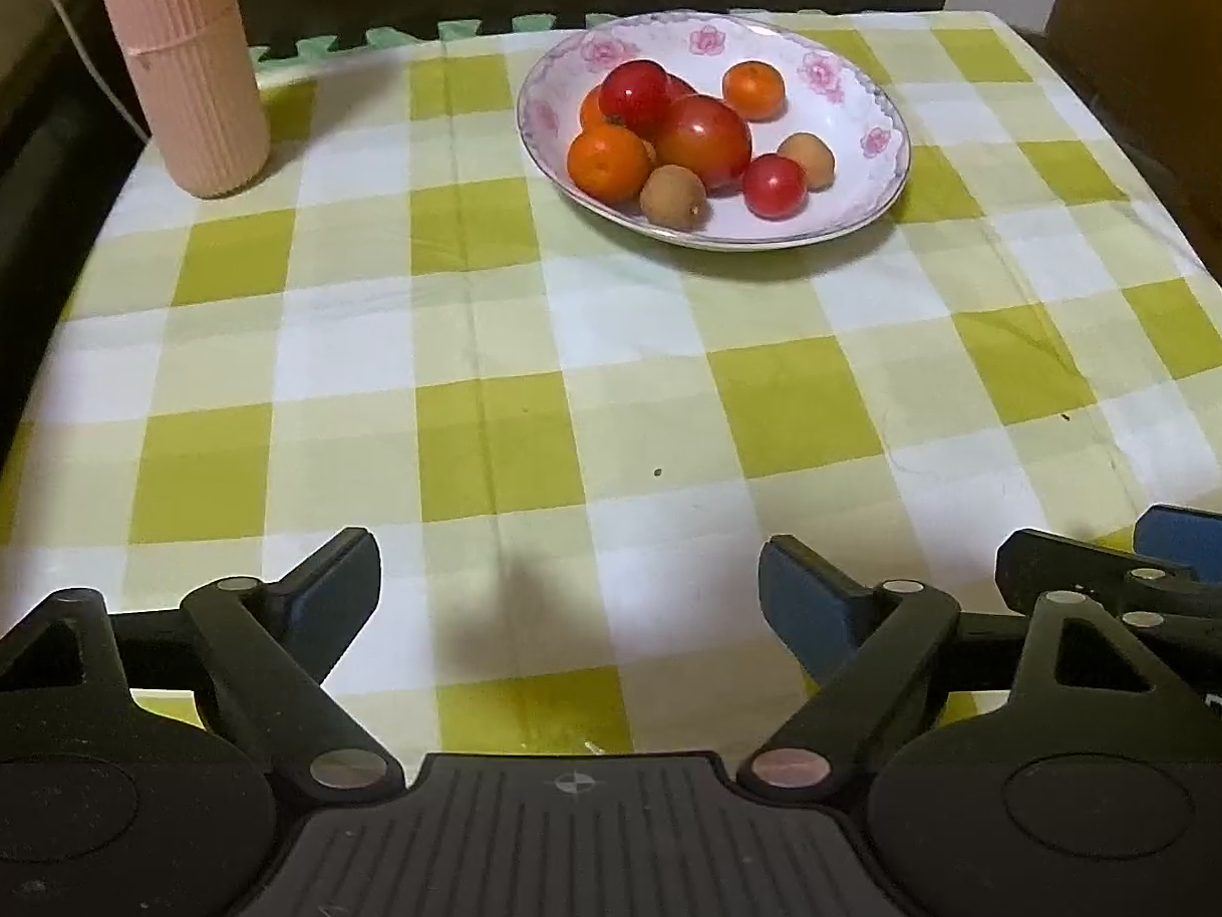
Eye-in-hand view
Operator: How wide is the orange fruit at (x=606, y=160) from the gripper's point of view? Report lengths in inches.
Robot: About 1.3 in.
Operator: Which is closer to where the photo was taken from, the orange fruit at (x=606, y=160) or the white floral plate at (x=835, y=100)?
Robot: The orange fruit.
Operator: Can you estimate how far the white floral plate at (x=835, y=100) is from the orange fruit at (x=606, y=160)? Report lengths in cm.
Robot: About 15.2 cm.
